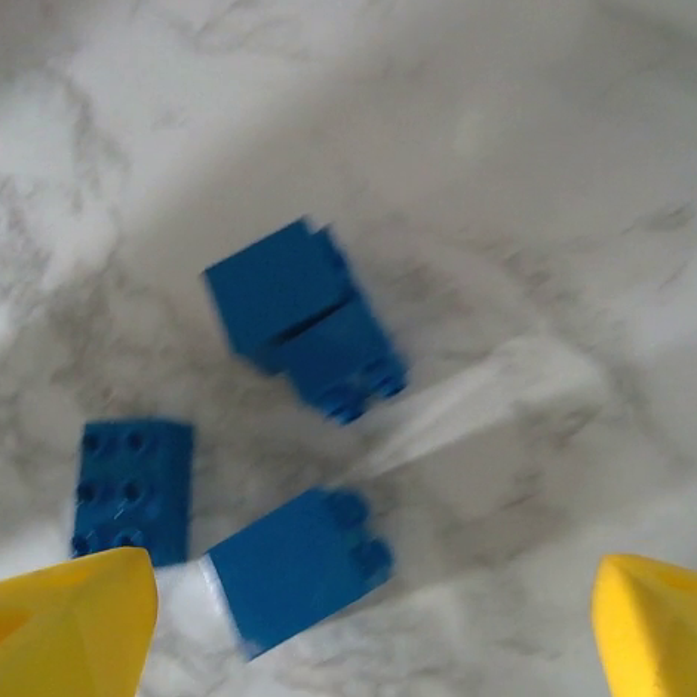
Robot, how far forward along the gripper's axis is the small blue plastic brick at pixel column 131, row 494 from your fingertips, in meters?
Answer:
0.079 meters
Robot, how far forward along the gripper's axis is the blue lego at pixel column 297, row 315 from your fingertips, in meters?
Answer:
0.095 meters
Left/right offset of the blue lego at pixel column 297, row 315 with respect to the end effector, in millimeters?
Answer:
left: 24 millimeters
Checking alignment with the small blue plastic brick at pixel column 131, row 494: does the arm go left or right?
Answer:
left
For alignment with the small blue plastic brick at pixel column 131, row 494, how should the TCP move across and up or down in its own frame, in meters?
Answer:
left: 0.077 meters / down: 0.045 meters
